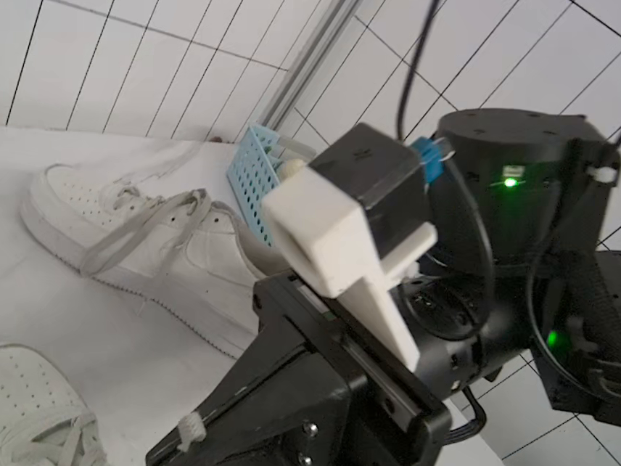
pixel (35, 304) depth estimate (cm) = 36.8
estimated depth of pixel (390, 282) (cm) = 15.3
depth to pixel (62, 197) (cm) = 39.8
